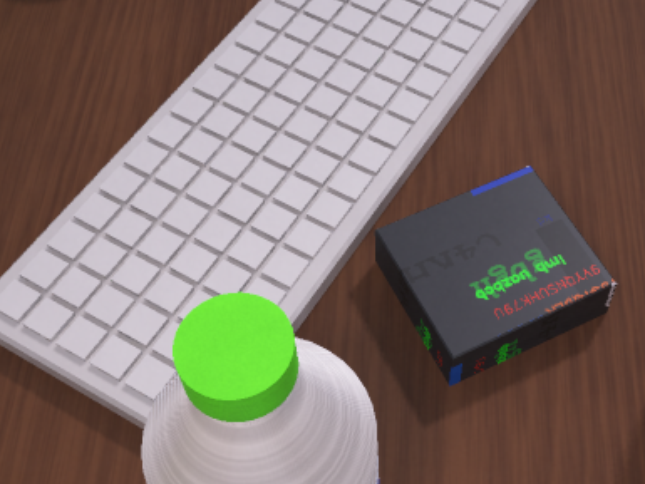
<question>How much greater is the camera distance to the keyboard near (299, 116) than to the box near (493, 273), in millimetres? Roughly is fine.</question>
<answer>Around 72 mm</answer>
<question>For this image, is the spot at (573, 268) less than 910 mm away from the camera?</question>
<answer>Yep</answer>
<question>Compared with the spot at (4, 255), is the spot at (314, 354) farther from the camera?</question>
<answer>Nope</answer>
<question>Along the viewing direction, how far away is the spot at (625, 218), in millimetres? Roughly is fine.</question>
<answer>Around 496 mm</answer>
